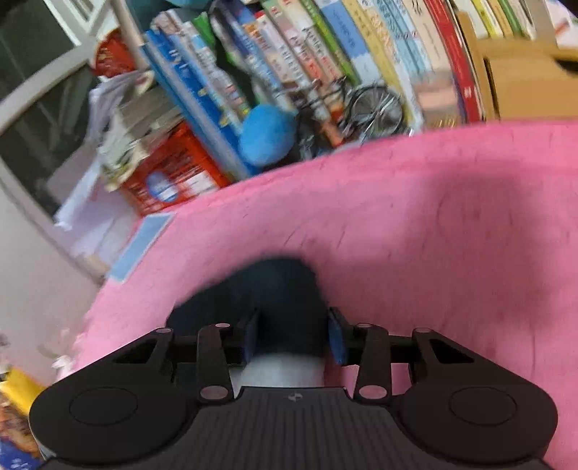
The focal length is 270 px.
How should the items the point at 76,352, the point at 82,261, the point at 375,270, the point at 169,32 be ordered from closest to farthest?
the point at 375,270 < the point at 169,32 < the point at 76,352 < the point at 82,261

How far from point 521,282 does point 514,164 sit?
109 mm

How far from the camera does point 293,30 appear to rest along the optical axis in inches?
8.99

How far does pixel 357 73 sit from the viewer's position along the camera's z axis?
25.8 centimetres

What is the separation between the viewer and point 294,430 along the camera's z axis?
0.147 ft

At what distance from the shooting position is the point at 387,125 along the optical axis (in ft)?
0.915

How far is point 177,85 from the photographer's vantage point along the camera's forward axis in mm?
289

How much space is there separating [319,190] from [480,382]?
24.2 cm

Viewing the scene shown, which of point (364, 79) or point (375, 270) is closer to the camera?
point (375, 270)

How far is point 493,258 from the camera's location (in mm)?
133

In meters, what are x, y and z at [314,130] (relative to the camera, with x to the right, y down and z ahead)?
(0.024, -0.148, 0.313)

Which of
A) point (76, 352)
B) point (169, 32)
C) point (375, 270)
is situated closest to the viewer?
point (375, 270)

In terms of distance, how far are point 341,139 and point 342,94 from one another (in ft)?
0.191

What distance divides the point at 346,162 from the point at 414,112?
102 millimetres

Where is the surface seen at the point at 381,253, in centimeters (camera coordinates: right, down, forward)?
(6.0, 0.3, 18.4)

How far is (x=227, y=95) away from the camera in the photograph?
0.971 feet

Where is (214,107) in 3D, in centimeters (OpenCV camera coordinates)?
(-10.8, -18.8, 31.1)

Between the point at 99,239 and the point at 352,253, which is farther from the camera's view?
the point at 99,239

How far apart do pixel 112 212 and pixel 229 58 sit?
48.0 cm

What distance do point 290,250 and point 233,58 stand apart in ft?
0.798

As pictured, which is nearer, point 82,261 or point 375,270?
point 375,270

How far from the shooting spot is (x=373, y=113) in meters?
0.277

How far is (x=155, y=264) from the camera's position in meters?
0.383
